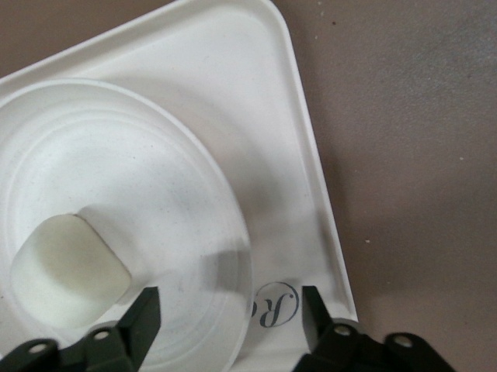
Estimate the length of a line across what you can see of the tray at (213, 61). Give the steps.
Real size: about 19.1 cm
Edge pixels: (116, 28), (353, 304)
Apparent size = sqrt((353 - 116)^2 + (304 - 28)^2) = 364 px
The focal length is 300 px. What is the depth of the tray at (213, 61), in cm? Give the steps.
Depth = focal length * real size / apparent size = 300 * 19.1 / 364 = 15.7 cm
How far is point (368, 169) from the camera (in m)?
0.154
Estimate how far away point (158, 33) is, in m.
0.161
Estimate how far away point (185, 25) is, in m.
0.158
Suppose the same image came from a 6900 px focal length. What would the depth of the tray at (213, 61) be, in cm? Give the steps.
Depth = focal length * real size / apparent size = 6900 * 19.1 / 364 = 362.1 cm
